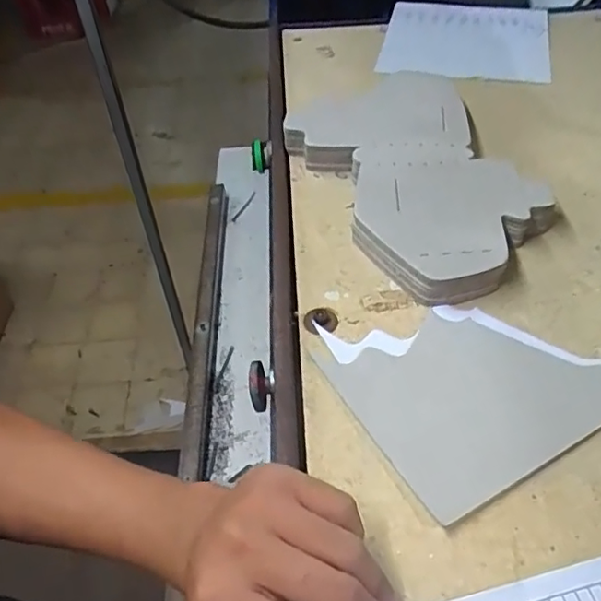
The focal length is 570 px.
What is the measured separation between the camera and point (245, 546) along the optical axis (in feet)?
0.76

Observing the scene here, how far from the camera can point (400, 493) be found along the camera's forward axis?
30.2 cm

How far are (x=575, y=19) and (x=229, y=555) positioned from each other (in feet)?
2.49

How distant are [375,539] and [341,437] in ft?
0.19

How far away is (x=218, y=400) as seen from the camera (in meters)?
0.76

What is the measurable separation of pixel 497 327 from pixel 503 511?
0.12 m

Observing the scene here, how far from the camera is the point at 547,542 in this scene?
0.923ft

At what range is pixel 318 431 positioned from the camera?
12.92 inches

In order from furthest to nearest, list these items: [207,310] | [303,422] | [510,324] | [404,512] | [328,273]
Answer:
[207,310], [328,273], [510,324], [303,422], [404,512]

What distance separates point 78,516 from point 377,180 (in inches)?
12.40

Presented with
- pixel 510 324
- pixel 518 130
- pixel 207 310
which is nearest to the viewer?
pixel 510 324

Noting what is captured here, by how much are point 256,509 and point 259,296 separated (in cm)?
65.0

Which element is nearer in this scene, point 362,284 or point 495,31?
point 362,284

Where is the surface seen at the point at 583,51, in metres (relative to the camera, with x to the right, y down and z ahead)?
(0.323, -0.284, 0.645)

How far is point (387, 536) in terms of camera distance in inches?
11.32

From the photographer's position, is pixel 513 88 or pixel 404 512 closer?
pixel 404 512

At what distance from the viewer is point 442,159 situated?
1.537 ft

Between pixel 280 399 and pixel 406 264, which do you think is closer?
pixel 280 399

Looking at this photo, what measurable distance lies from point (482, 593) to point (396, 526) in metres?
0.05

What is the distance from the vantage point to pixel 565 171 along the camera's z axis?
0.49 m

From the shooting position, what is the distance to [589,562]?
0.27m

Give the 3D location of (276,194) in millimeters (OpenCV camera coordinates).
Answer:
(-20, -87, 466)

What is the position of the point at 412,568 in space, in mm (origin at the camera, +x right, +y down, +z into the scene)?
(55, 130, 276)
